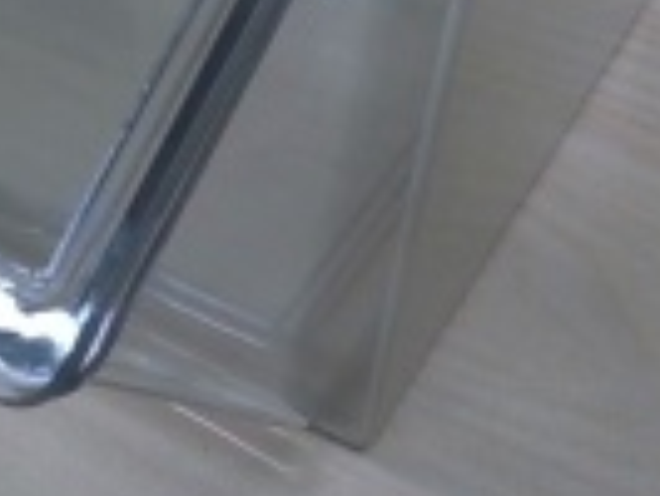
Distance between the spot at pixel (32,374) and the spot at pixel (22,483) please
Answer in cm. 8.7 centimetres
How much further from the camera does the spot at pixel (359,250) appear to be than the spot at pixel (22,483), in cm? 2.9 centimetres
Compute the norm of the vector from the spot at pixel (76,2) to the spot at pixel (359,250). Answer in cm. 9.1 centimetres
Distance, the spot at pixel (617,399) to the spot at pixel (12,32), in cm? 14.4 centimetres
